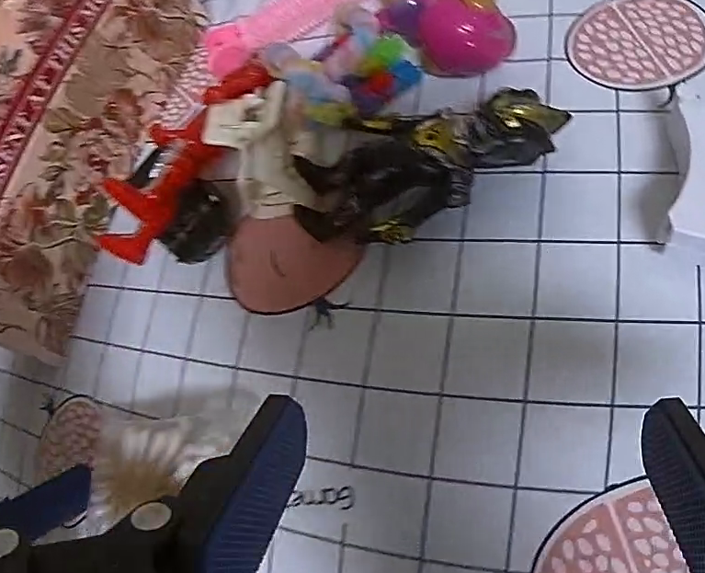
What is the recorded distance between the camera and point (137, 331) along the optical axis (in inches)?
10.27

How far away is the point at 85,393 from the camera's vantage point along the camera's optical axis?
264 mm

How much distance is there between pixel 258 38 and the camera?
10.76 inches

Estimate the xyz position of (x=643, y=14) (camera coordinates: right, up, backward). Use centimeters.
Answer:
(12.7, 12.4, -20.9)

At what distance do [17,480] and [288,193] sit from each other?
22.9 cm

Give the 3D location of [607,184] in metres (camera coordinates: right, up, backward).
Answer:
(0.093, 0.038, -0.192)

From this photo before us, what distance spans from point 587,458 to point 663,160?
114 mm

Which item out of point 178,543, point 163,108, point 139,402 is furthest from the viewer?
point 163,108

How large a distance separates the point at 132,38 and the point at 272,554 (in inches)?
10.44

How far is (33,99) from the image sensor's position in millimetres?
235

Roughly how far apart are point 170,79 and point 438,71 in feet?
0.556

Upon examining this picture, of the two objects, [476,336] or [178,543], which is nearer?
[178,543]

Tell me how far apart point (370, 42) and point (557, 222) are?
3.93 inches

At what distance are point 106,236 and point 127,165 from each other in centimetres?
9.3

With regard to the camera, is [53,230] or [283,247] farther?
[53,230]

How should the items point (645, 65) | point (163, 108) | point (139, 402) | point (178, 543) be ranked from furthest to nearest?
point (163, 108) → point (139, 402) → point (645, 65) → point (178, 543)

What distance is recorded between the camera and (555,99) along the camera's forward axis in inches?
8.36

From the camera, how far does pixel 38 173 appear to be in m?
0.246

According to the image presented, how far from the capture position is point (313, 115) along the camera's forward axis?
0.207 metres

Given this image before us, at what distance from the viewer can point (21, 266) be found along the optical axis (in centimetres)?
24.8

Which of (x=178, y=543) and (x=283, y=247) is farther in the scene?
(x=283, y=247)

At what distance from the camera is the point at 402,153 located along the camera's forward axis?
0.199 metres

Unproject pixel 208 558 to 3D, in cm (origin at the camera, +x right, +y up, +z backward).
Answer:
(-2.3, -3.9, -7.5)
